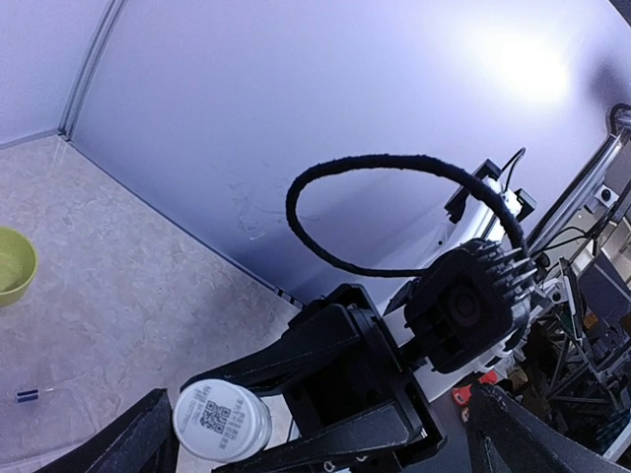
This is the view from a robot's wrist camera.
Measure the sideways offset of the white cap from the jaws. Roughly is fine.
Just about 29 millimetres left.
